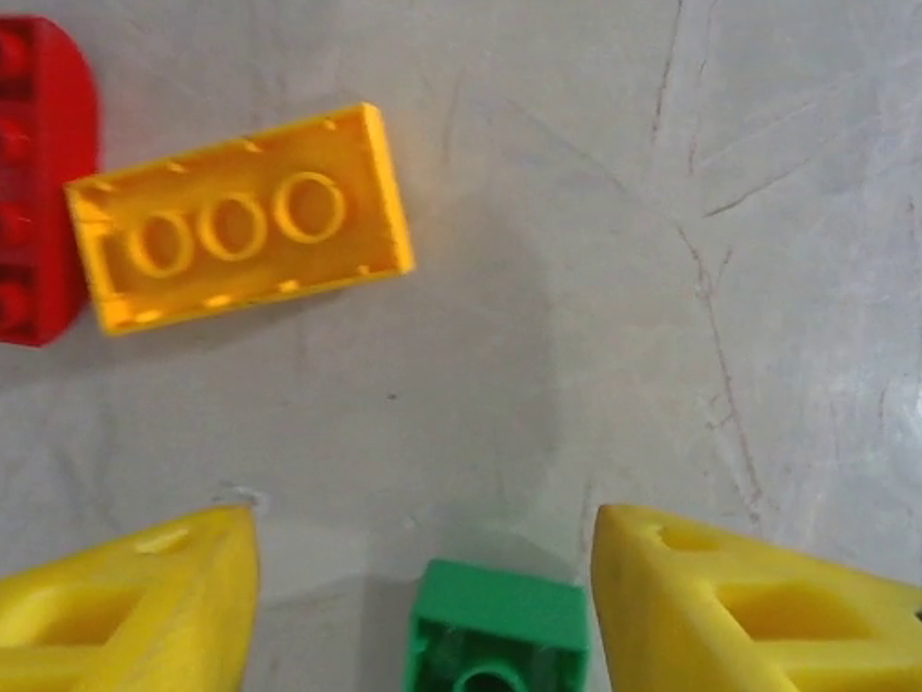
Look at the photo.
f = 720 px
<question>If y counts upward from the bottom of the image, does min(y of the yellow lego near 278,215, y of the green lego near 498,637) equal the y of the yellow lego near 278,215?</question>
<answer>no</answer>
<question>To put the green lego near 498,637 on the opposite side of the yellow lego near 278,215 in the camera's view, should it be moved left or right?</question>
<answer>left</answer>
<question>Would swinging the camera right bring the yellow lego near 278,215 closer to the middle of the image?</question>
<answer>no</answer>
